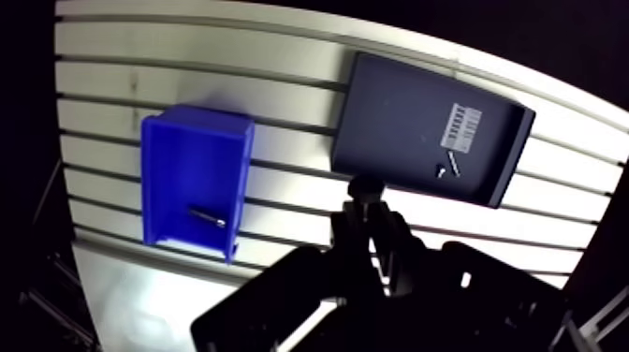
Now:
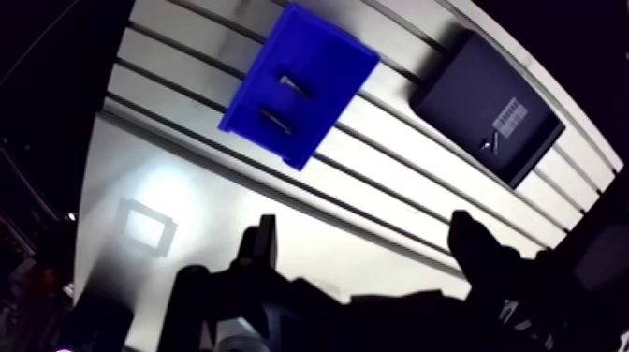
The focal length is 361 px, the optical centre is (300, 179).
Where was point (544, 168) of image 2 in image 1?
[534, 166]
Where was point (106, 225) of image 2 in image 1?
[117, 329]
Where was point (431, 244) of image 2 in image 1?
hidden
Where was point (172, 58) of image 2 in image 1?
[106, 184]
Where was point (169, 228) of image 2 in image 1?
[166, 326]
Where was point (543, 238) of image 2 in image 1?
[565, 241]
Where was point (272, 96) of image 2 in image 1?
[195, 195]
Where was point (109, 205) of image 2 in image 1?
[113, 314]
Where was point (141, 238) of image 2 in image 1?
[150, 335]
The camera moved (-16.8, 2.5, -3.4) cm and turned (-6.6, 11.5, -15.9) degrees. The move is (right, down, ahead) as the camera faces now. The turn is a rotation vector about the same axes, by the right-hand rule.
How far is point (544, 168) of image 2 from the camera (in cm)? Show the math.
Match in image 1: (534, 166)
Lens distortion: too large to triangulate
Depth by eye ~ 47.1 cm
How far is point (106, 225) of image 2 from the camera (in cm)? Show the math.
Match in image 1: (117, 329)
Lens distortion: too large to triangulate
Depth by eye ~ 51.8 cm
